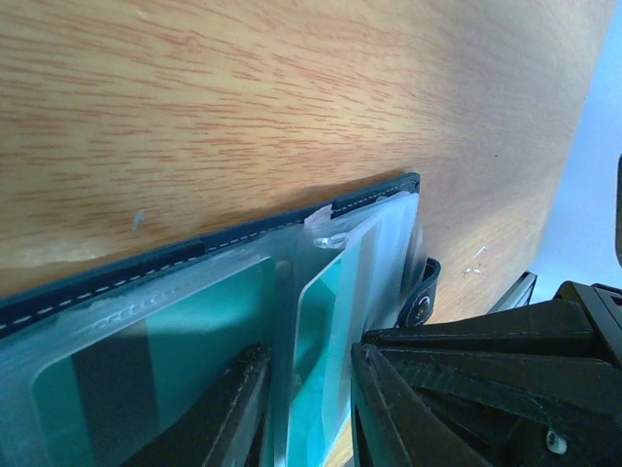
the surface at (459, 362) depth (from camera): 123 millimetres
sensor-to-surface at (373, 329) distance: 146 millimetres
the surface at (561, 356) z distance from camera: 120 millimetres
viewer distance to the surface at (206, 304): 79 millimetres
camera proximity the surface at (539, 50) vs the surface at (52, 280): The surface at (52, 280)
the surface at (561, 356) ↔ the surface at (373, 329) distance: 61 millimetres
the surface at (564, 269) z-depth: 607 millimetres
